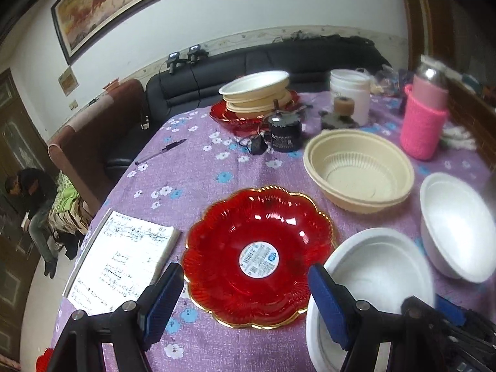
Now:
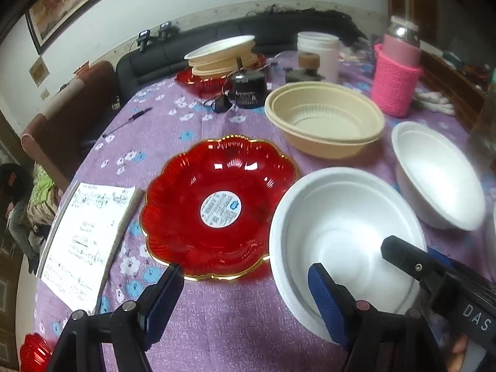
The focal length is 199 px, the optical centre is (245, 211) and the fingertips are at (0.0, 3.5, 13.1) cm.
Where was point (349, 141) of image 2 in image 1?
[382, 203]
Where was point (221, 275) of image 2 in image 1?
[260, 325]
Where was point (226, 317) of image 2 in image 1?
[259, 358]
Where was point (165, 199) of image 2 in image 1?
[206, 245]
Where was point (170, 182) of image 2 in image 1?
[211, 229]
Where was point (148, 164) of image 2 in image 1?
[184, 202]
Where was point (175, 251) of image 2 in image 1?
[214, 297]
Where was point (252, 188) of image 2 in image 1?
[289, 241]
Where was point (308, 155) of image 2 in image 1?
[341, 208]
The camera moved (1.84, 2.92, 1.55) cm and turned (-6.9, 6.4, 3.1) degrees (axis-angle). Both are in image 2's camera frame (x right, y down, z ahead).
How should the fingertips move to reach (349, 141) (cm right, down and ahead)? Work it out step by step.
Same point in image 1: (382, 203)
Lens distortion: too large to triangulate
Depth ≈ 15.6 cm
Right of the camera ≈ 9.5 cm
Down from the camera ≈ -6.4 cm
From the fingertips = (right, down, depth) − fingertips = (9.5, -6.4, 15.6) − (0.0, 3.5, 13.1) = (9.5, -9.9, 2.5) cm
Would closing now pinch that exact spot? no
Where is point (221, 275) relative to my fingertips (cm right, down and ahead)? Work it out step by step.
Same point in image 1: (260, 325)
Lens distortion: too large to triangulate
Depth ≈ 14.3 cm
Right of the camera ≈ -1.8 cm
Down from the camera ≈ 4.8 cm
From the fingertips = (right, down, depth) − fingertips = (-1.8, 4.8, 14.3) − (0.0, 3.5, 13.1) = (-1.8, 1.3, 1.2) cm
Would closing now pinch that exact spot? maybe
